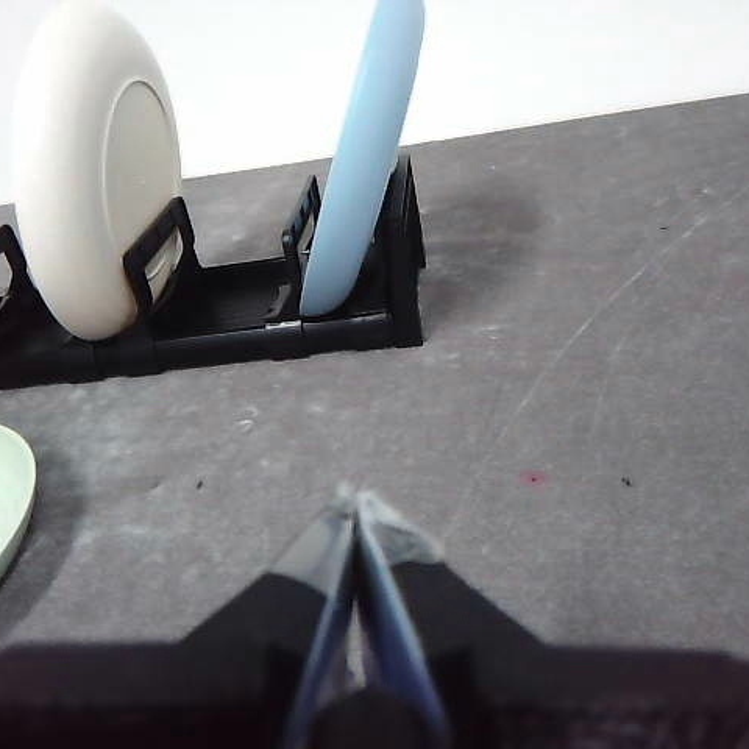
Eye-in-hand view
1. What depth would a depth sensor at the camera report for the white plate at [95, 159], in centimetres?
approximately 37.0cm
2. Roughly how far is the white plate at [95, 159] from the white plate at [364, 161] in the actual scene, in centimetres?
approximately 14.5cm
